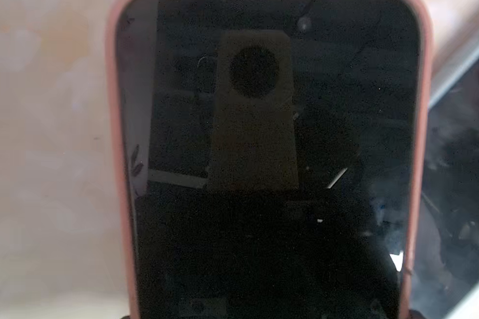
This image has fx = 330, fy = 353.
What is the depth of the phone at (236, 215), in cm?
8.2
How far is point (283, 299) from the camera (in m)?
0.085
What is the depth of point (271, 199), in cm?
8.0
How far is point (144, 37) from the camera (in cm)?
7.2
